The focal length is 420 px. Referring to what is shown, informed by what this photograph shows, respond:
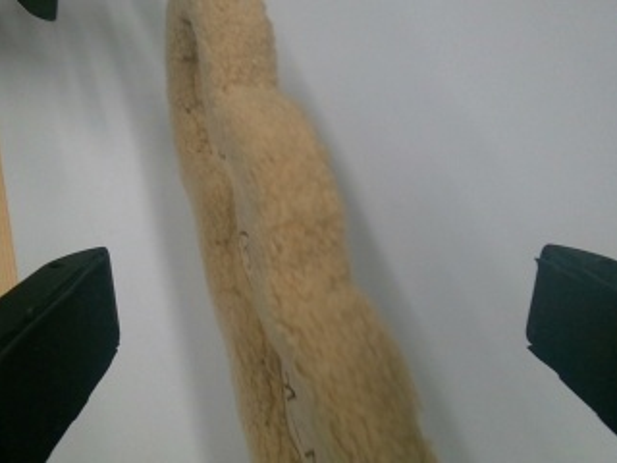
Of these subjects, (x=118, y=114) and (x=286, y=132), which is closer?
(x=286, y=132)

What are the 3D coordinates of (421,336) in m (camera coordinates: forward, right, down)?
(0.248, 0.065, 0.061)

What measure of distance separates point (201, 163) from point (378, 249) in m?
0.122

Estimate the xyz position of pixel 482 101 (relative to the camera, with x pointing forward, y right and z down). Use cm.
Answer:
(31.8, 12.9, -9.6)

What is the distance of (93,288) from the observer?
0.077m

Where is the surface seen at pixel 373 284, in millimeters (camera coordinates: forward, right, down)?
(258, 39, 32)

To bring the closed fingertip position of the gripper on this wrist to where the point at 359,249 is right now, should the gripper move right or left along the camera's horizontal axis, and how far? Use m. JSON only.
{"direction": "right", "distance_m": 0.030}

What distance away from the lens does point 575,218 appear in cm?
28.4

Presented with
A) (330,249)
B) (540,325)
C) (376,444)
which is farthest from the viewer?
(330,249)

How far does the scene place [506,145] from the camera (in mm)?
303

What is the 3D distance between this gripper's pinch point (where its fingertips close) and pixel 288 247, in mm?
26

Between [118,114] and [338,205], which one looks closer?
[338,205]

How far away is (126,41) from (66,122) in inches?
3.27

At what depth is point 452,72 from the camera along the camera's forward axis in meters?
0.327

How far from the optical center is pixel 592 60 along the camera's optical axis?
1.116 ft

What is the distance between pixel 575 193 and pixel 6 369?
0.327m

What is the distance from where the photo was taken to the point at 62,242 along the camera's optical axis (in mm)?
254

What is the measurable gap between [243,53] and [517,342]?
0.217 m

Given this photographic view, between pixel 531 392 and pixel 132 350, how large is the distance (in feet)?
0.741

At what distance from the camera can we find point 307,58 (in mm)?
323

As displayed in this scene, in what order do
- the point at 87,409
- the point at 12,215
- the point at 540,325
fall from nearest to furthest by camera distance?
the point at 540,325 < the point at 87,409 < the point at 12,215

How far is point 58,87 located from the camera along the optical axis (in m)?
0.298

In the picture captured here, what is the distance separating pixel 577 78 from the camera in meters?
0.332

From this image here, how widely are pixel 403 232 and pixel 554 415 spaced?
5.10 inches

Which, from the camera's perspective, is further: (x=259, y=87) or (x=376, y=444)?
(x=259, y=87)

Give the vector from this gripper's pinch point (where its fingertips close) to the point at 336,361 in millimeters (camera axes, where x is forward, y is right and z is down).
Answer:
(8, 6, 31)

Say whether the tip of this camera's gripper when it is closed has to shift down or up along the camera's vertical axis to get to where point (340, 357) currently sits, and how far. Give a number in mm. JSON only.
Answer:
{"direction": "down", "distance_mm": 30}
